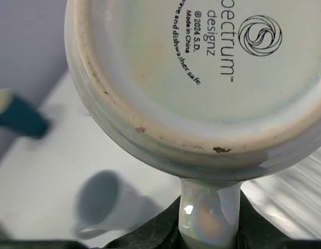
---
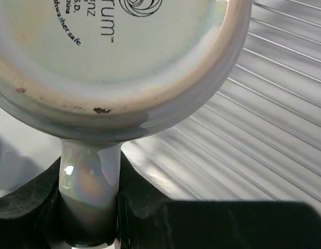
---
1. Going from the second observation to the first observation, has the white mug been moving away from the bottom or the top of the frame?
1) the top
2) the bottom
1)
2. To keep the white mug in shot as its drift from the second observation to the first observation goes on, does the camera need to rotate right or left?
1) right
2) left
1)
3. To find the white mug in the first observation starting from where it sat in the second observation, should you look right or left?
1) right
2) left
1)
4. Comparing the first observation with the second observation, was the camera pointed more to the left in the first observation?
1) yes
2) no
1)
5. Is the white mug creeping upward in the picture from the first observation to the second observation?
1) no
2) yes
2)
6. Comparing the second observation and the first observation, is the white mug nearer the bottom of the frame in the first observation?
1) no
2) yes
2)
